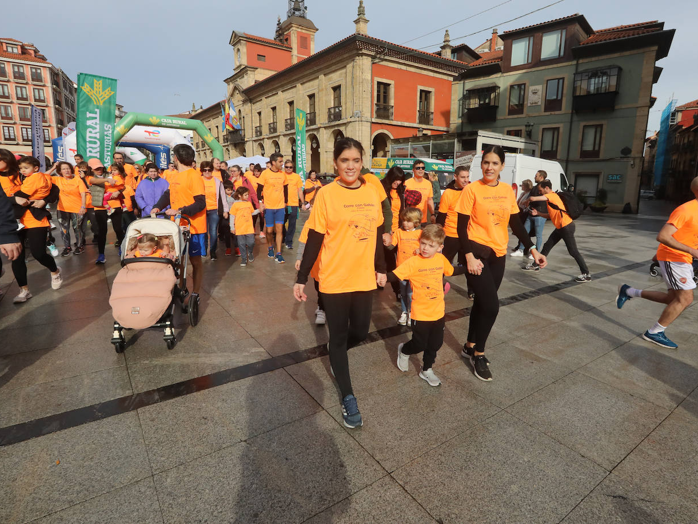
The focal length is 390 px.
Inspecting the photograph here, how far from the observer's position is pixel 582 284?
6.69 meters

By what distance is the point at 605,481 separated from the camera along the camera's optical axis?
2281mm

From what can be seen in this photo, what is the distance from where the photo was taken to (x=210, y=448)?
243 cm

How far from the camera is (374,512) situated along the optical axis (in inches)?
79.2

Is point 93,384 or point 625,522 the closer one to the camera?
point 625,522

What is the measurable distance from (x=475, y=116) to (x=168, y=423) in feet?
102

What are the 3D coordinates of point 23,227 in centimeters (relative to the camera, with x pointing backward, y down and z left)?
(-524, -47, 449)

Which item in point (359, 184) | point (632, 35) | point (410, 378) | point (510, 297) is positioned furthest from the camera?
point (632, 35)

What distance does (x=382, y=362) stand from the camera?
3683 millimetres

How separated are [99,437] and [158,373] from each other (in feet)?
2.88

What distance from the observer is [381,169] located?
21.3 metres

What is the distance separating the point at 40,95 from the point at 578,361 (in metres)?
70.0

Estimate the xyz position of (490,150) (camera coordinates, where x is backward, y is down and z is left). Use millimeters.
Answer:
(-3456, -972, -1229)

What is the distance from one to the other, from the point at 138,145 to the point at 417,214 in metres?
20.5

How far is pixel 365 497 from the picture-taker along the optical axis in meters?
2.11

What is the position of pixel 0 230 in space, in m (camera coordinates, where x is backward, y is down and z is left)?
(-2.84, -0.23, 2.60)

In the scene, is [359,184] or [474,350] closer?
[359,184]

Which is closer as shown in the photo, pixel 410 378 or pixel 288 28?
pixel 410 378

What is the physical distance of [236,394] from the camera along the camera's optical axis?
10.0 feet

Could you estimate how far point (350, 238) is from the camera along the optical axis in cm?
263

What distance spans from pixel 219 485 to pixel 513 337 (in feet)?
11.0

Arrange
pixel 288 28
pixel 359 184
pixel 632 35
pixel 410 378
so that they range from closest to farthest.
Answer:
pixel 359 184, pixel 410 378, pixel 632 35, pixel 288 28

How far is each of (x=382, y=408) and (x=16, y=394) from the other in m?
2.84
